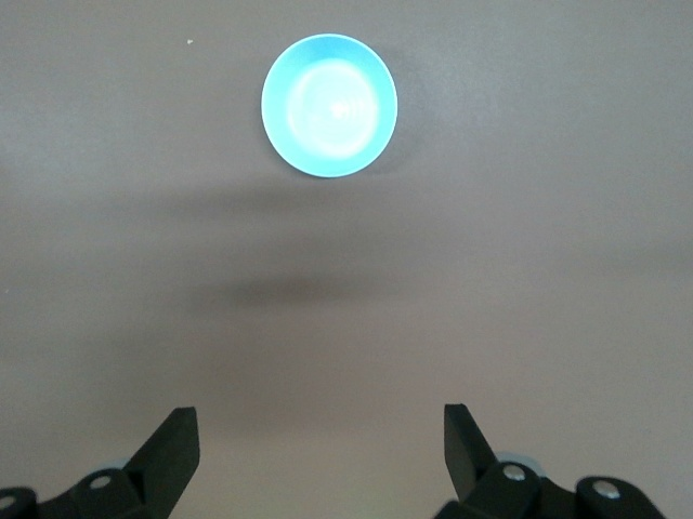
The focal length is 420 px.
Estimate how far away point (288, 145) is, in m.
0.41
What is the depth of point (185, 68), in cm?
40.5
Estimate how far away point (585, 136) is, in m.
0.41
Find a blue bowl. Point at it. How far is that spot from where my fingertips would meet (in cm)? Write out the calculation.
Where the fingertips would meet: at (321, 413), depth ≈ 16.4 cm
Blue bowl: at (329, 105), depth ≈ 41.0 cm
Ahead = object depth - fingertip depth = 41.0 - 16.4 = 24.6 cm
Right of the fingertips ≈ -0.8 cm
Down from the fingertips ≈ -21.3 cm
Total distance = √(ahead² + right² + down²) = √(24.6² + (-0.8)² + (-21.3)²) = 32.5 cm
